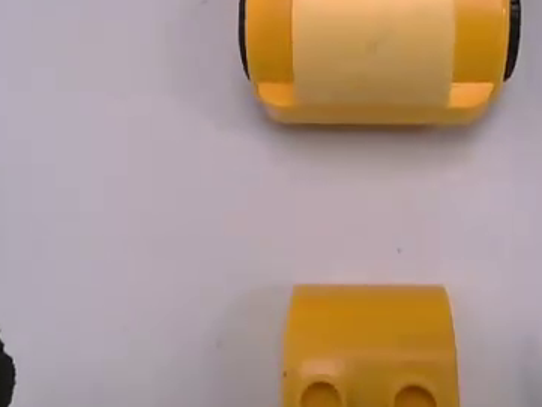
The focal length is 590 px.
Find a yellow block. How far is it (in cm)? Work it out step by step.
Pixel: (370, 379)
Opposite edges: (283, 392), (457, 392)
Span in pixels = 457 - 283 = 174 px
Actual span ~ 3.1 cm
Distance from the camera = focal length * actual span / span in pixels = 590 * 3.1 / 174 = 10.5 cm
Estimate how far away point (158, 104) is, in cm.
15.9
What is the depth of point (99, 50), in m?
0.168
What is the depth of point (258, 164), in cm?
14.8
